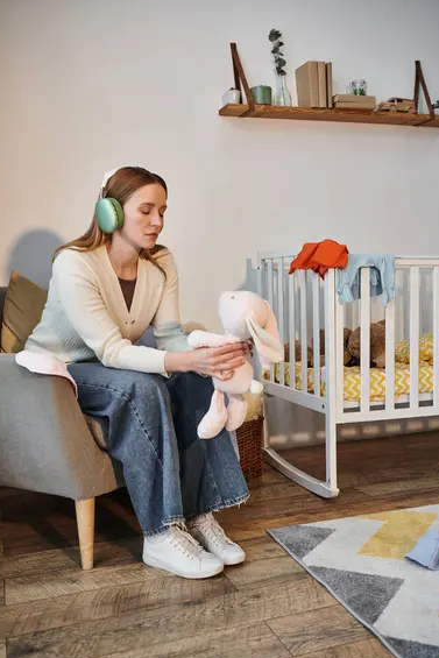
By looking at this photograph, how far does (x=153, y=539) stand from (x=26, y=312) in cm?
93

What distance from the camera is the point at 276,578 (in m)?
1.61

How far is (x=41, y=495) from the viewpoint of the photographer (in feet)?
7.90

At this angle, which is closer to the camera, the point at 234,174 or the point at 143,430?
the point at 143,430

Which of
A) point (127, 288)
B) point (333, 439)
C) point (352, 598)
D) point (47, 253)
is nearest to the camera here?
point (352, 598)

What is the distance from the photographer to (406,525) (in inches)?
75.2

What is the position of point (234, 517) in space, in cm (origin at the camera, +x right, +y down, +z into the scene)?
(5, 58, 206)

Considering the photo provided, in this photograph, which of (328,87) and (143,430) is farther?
(328,87)

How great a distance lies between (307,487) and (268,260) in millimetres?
930

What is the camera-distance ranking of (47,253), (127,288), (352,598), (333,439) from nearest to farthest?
(352,598)
(127,288)
(333,439)
(47,253)

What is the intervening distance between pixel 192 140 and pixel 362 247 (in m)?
0.94

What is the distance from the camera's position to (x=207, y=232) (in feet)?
9.52

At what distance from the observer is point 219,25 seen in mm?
2860

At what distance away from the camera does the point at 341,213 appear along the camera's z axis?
10.2ft

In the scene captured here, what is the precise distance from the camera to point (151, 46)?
277 cm

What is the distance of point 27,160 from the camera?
8.65 feet

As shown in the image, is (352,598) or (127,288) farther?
(127,288)

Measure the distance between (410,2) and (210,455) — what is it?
2.50 metres

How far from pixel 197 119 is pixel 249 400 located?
1.23m

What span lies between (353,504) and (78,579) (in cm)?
92

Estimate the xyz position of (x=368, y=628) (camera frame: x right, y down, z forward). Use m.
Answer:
(0.30, 0.61, 1.36)

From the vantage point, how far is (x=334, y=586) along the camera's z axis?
155cm

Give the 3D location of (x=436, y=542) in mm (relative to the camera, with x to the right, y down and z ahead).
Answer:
(532, 523, 1636)
